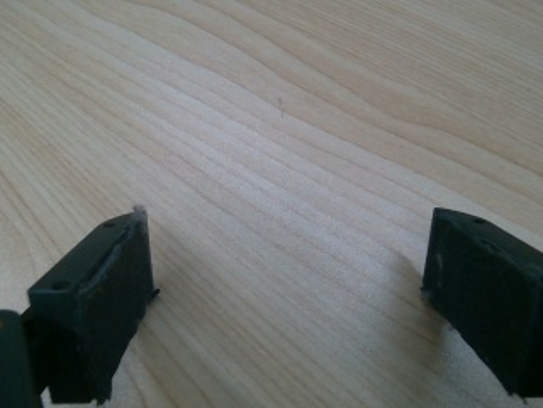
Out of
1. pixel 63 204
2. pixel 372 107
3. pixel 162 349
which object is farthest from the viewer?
pixel 372 107

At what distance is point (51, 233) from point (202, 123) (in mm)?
79

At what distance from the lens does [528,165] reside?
0.16 m

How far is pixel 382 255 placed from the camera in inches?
5.71

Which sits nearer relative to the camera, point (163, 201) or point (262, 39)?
point (163, 201)

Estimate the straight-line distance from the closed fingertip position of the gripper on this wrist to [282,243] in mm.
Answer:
35

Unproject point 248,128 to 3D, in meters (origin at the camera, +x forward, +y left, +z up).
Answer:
(0.169, 0.011, 0.035)

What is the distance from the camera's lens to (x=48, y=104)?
173 millimetres

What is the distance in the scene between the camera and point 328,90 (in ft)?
0.58

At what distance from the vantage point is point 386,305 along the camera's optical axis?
0.451 feet

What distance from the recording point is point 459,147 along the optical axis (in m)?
0.17

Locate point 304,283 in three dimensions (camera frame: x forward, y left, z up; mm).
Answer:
(140, -12, -30)

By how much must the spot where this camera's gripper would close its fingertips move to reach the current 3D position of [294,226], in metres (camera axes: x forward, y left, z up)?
(0.037, -0.005, -0.003)

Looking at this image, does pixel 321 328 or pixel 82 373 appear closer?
pixel 82 373

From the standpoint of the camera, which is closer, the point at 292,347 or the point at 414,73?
the point at 292,347

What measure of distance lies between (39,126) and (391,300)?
6.73 inches

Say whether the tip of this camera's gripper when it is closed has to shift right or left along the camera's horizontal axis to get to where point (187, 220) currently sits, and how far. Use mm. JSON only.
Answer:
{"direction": "left", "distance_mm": 39}

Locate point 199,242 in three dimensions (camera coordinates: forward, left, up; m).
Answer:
(0.146, 0.029, -0.015)

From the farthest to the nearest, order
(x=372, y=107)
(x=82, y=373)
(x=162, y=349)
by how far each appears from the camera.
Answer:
(x=372, y=107)
(x=162, y=349)
(x=82, y=373)

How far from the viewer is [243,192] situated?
15.5 centimetres

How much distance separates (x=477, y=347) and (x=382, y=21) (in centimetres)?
17.4

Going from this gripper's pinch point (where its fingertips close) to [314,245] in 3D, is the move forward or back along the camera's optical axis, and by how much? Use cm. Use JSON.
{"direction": "forward", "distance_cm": 3.4}

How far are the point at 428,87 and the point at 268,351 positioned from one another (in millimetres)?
141

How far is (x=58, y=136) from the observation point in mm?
165

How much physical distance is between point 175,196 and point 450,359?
0.12m

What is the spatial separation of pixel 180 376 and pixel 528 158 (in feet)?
0.55

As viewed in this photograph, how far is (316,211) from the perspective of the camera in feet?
0.50
